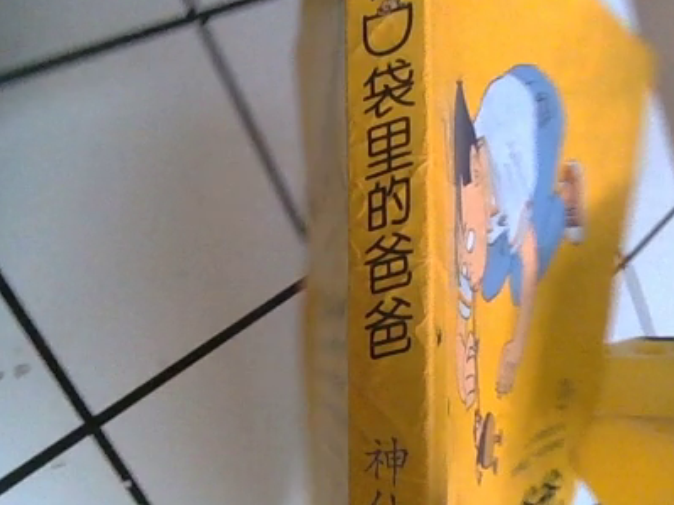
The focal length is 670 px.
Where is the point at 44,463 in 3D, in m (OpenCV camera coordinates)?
(-0.086, 0.062, 0.195)

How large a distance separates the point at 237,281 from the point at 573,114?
0.413 ft

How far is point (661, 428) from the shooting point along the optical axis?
5.78 inches

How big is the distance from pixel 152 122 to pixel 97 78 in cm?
2.1

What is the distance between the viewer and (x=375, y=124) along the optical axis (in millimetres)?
83

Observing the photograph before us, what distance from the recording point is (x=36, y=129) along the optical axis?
205mm

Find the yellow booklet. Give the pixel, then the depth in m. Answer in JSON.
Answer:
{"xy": [502, 120], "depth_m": 0.140}

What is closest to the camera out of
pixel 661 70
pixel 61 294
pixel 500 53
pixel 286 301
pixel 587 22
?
pixel 500 53

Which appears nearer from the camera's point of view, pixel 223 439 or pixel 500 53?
pixel 500 53

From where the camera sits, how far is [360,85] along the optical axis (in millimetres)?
84

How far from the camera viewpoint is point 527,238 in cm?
15.8

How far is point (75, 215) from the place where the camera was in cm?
20.8

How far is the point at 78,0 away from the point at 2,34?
27 millimetres

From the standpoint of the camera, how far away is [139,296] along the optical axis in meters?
0.217

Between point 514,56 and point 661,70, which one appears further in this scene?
point 661,70

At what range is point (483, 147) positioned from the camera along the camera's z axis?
13.4 centimetres

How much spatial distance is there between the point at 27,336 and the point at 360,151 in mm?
150

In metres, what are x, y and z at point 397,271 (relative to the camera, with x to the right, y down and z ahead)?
(0.007, 0.002, 0.081)
